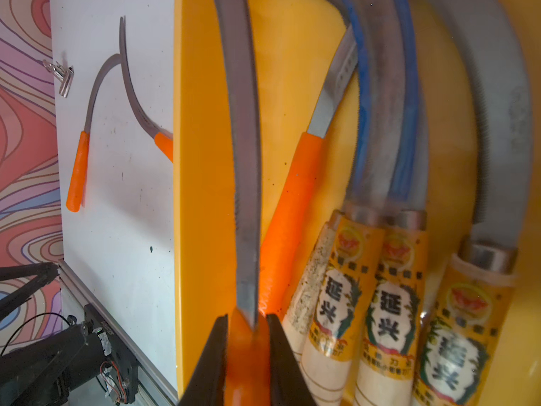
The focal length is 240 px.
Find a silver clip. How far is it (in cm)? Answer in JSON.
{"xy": [61, 72], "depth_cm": 44.4}
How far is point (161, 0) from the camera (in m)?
0.26
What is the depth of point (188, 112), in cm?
13.6
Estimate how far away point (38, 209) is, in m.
0.56
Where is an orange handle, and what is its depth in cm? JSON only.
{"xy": [283, 235], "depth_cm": 15.2}
